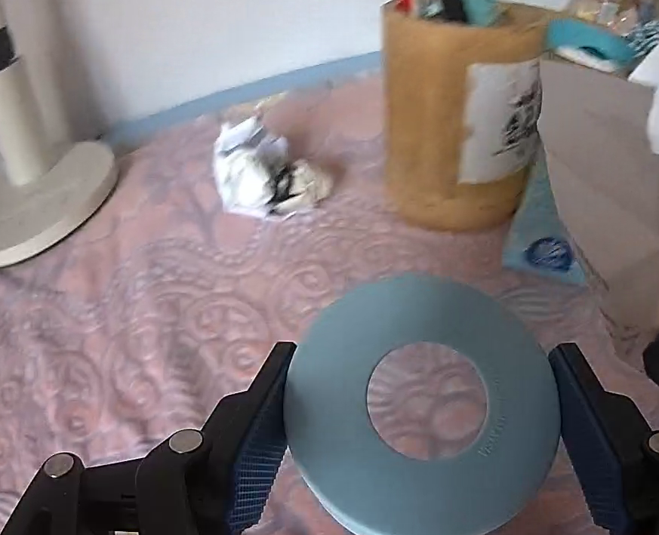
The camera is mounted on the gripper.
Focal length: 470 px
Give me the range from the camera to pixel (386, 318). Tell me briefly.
4.4 inches from the camera.

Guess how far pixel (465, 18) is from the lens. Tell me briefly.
That's 7.2 inches.

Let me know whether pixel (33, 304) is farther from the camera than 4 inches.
yes

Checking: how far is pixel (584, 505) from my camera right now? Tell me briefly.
About 5.7 inches from the camera.

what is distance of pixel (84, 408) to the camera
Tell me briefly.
About 8.0 inches.

